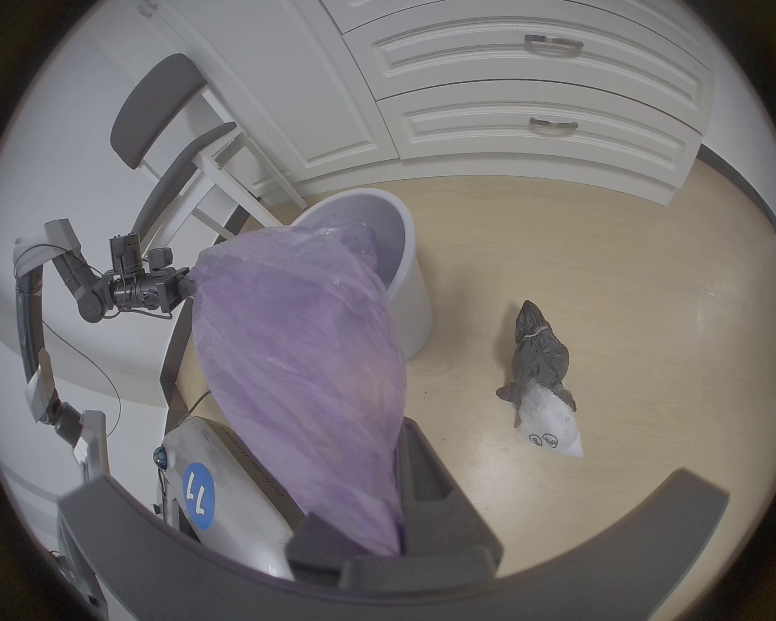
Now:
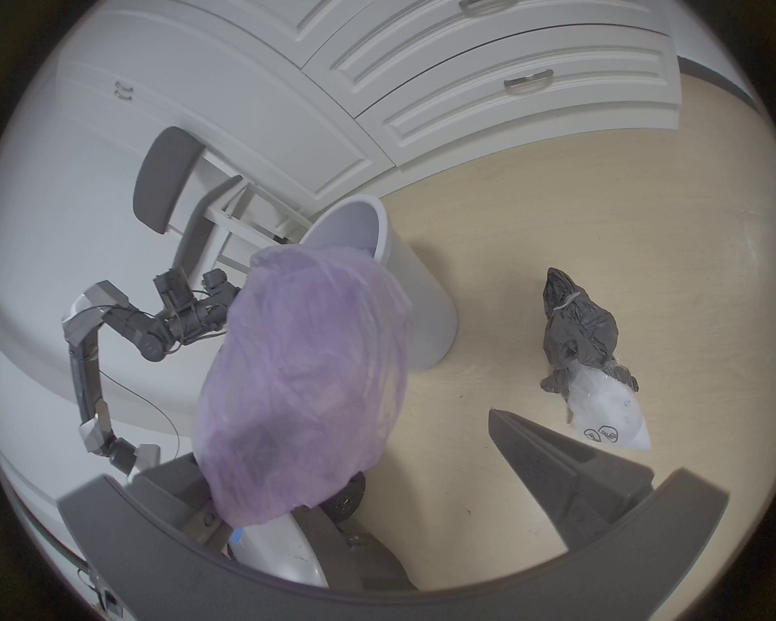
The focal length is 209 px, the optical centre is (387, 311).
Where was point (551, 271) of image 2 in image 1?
[526, 303]
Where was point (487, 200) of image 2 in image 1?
[479, 218]
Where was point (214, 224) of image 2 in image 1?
[199, 172]
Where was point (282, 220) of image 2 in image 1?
[263, 179]
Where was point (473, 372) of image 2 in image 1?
[440, 372]
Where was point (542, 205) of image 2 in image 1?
[527, 239]
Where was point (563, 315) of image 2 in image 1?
[532, 342]
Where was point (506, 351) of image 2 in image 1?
[471, 359]
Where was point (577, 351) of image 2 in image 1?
[537, 373]
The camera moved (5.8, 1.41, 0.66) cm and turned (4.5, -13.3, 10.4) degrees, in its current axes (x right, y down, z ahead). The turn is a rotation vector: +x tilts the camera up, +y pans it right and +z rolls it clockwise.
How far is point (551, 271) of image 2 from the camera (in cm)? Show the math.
In image 1: (526, 303)
Lens distortion: too large to triangulate
Depth ~ 21.2 cm
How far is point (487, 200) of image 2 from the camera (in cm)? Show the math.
In image 1: (479, 218)
Lens distortion: too large to triangulate
Depth ~ 40.7 cm
